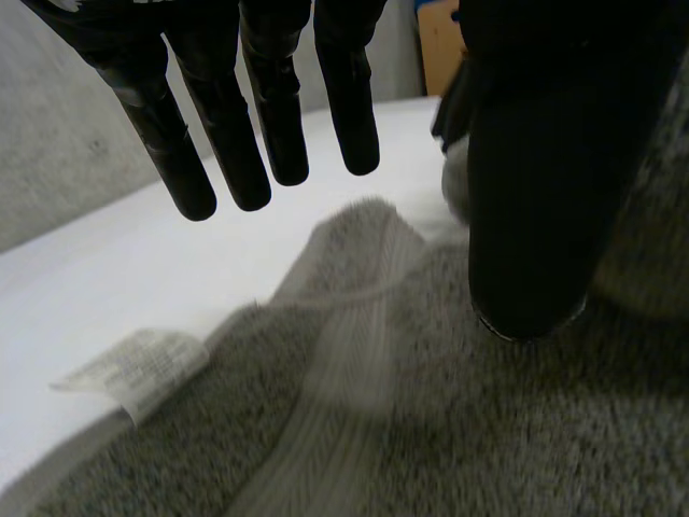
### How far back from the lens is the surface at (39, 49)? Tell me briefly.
49.9 centimetres, roughly.

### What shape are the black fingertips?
Rounded, like blunt cylinders

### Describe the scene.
Black robotic fingers hang over a grey towel with a paler woven band. The towel lies on a white surface, and a plain grey wall is behind it. Something orange-brown is partly visible at the top.

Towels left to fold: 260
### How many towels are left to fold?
There are 260 towels left to fold.

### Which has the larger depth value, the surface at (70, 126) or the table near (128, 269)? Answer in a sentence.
The surface at (70, 126) is the farther one.

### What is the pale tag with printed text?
A fabric care label

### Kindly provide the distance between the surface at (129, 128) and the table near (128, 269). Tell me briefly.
roughly 32.6 centimetres

